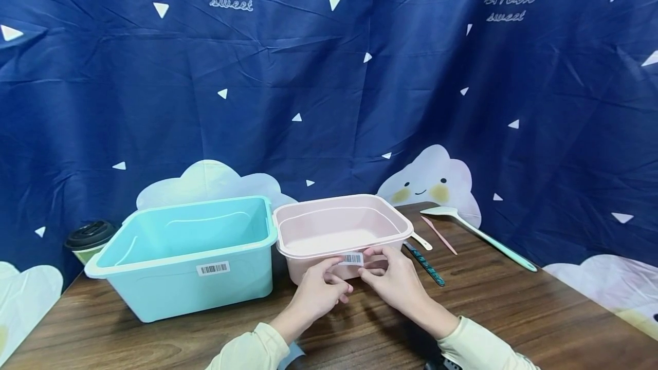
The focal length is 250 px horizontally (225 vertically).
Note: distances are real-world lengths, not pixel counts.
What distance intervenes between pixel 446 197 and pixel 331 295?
24.48 inches

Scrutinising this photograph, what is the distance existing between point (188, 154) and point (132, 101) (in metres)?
0.152

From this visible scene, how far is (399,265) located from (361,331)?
0.524 ft

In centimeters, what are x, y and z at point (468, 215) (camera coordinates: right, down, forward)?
(43.1, 10.3, 72.6)

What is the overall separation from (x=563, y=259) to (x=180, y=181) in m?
0.880

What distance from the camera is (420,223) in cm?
73.7

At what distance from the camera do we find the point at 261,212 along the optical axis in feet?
1.998

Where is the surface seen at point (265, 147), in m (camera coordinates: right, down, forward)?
(-0.145, -0.102, 0.615)

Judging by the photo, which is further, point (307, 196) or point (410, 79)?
point (307, 196)

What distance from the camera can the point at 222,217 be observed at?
1.936ft

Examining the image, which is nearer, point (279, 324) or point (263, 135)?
point (279, 324)

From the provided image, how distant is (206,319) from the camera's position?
46.1cm

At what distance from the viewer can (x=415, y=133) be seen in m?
0.658

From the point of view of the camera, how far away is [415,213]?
791 mm

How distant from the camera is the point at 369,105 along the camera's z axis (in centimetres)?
61.6

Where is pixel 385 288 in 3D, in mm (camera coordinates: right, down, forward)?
(94, 174, 370)

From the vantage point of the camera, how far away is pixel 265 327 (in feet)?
1.054

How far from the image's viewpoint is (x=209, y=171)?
23.21 inches

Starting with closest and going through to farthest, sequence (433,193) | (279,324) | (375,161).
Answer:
(279,324), (375,161), (433,193)

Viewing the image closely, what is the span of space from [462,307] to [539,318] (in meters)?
0.129

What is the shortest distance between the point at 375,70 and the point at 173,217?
2.004 feet

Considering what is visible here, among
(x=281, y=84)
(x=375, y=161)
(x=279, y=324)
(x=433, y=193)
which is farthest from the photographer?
(x=433, y=193)

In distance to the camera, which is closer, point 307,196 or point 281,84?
point 281,84
